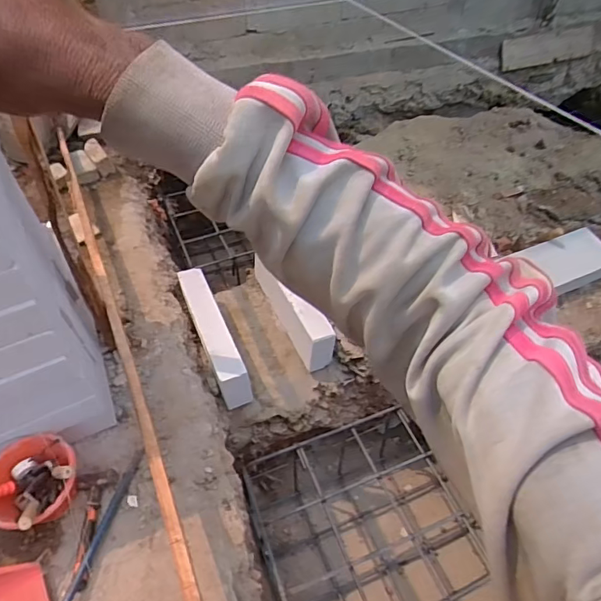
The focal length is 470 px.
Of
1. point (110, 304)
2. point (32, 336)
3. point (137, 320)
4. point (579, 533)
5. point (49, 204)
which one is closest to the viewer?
point (579, 533)

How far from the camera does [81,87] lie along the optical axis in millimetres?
236

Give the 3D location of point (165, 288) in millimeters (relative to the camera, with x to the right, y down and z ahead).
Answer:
(-601, -53, 2080)

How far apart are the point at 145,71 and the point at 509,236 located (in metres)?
2.418

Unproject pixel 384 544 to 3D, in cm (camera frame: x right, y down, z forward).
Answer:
(38.3, 111.0, 212.6)

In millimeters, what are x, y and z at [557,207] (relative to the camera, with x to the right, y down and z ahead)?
(1225, -446, 2230)

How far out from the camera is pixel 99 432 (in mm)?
1552

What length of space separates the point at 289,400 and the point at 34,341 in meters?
1.011

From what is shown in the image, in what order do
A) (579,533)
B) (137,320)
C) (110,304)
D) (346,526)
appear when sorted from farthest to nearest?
(346,526)
(137,320)
(110,304)
(579,533)

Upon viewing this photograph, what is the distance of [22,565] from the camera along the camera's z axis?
1262mm

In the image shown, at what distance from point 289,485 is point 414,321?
2104 mm

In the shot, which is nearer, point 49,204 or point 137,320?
point 49,204

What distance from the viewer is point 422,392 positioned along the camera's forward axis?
10.89 inches

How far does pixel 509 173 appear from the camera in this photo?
8.305ft

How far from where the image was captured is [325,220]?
0.859ft

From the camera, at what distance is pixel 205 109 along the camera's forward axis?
0.802 feet

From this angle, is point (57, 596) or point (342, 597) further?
point (342, 597)

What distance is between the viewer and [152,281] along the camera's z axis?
2063 mm

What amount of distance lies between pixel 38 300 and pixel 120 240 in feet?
3.765

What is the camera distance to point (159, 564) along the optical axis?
1.314m

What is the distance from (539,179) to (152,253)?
200.2 cm

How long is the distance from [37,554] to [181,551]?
0.540 m

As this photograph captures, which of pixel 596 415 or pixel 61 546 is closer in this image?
pixel 596 415
